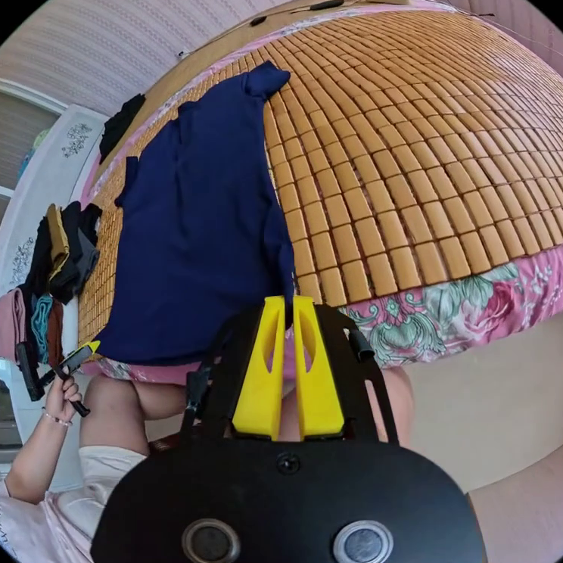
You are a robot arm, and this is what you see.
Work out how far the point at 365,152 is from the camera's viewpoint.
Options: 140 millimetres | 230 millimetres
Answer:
230 millimetres
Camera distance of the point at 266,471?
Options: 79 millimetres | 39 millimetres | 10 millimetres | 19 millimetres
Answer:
39 millimetres
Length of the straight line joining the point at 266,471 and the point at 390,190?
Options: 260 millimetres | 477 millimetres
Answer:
260 millimetres
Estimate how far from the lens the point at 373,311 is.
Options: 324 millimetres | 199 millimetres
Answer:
199 millimetres
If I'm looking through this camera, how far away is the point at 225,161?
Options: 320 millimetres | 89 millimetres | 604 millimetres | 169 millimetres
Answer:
320 millimetres
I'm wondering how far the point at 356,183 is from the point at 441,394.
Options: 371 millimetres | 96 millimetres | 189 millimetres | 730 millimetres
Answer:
730 millimetres
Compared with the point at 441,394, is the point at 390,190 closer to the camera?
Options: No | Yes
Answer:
Yes
